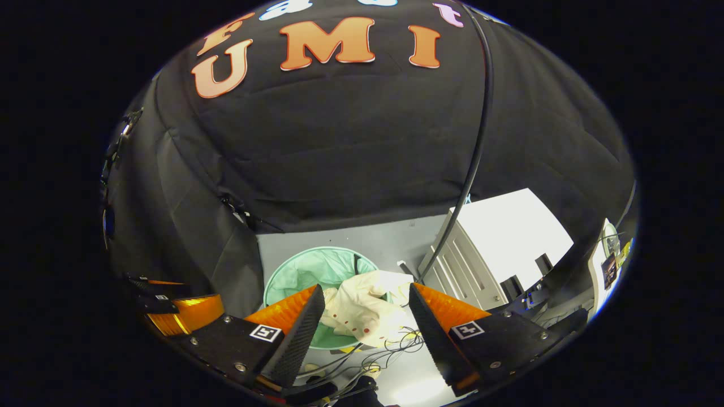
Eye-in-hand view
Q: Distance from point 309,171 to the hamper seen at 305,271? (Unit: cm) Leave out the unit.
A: 55.6
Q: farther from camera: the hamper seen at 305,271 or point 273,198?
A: point 273,198
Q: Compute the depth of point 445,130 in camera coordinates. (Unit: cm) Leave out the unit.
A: 78.0
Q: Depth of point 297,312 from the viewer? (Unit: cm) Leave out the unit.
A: 9.3
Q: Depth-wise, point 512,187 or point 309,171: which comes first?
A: point 309,171
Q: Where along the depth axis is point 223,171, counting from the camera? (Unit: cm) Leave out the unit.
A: 73.3
